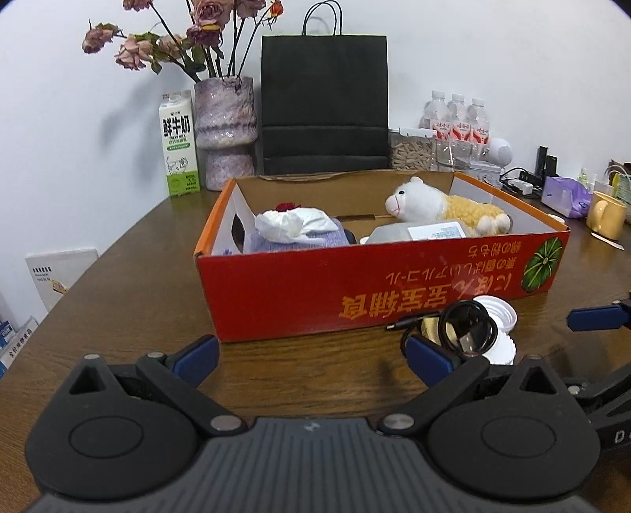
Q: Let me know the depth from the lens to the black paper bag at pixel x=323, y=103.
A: 52.3 cm
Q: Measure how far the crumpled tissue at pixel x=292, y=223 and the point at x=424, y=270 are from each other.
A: 11.4 cm
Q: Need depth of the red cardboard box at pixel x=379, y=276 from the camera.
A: 18.8 cm
